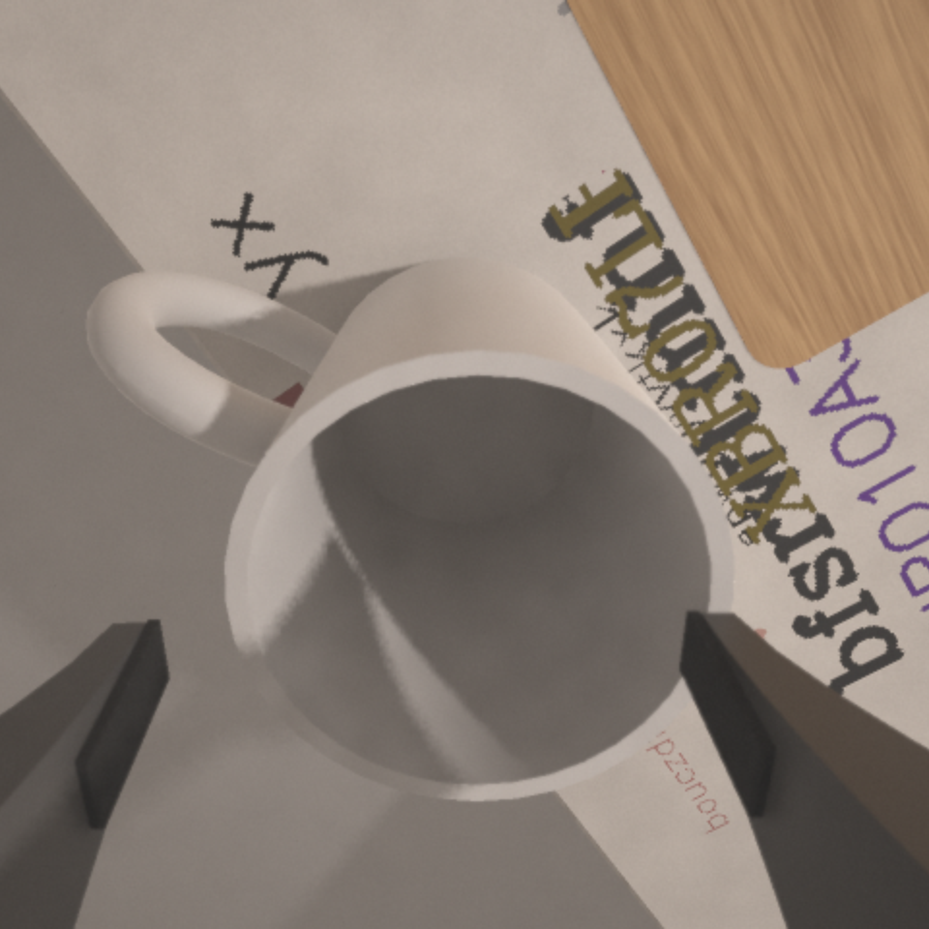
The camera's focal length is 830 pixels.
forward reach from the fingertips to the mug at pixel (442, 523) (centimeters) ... 9.3
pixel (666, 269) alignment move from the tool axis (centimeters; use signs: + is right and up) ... 5.6, 3.0
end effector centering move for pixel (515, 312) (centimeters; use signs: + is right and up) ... 1.4, 3.6
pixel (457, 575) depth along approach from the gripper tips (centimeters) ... 6.6
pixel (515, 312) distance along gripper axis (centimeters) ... 3.4
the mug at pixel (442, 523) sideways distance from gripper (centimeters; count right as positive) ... 0.5
